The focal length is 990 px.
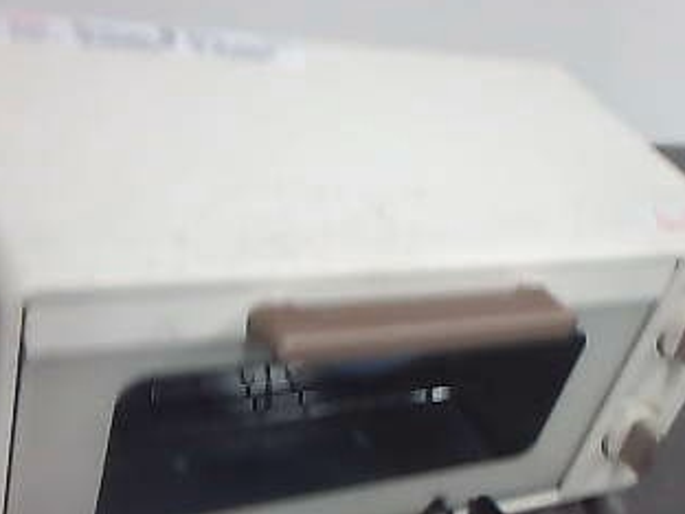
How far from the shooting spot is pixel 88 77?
448mm

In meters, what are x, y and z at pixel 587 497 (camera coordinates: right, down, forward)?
(0.152, 0.150, 0.605)

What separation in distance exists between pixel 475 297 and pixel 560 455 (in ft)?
0.565

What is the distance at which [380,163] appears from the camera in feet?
1.466

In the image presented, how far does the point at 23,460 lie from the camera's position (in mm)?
363

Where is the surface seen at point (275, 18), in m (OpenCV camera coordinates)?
(-0.053, -0.195, 0.838)

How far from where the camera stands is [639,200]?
1.590 ft

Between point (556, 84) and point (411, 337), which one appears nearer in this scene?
point (411, 337)

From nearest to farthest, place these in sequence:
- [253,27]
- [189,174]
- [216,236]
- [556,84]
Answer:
[216,236] < [189,174] < [556,84] < [253,27]

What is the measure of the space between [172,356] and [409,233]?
106 mm

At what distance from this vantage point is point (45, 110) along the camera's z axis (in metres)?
0.413

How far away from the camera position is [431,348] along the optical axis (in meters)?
0.375

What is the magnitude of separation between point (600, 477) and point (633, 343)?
0.368ft

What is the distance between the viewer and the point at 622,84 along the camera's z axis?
1.076 meters

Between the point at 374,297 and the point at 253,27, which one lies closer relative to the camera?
the point at 374,297

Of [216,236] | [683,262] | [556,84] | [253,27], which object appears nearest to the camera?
[216,236]

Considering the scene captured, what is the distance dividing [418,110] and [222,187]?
0.148 metres

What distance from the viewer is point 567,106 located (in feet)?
1.866

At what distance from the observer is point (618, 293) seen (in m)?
0.448

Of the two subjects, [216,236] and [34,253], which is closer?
[34,253]

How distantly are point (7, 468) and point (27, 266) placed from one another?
0.266ft

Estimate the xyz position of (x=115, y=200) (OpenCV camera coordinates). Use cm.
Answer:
(-8.0, -2.0, 37.1)

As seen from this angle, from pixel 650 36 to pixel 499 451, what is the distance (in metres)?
0.685
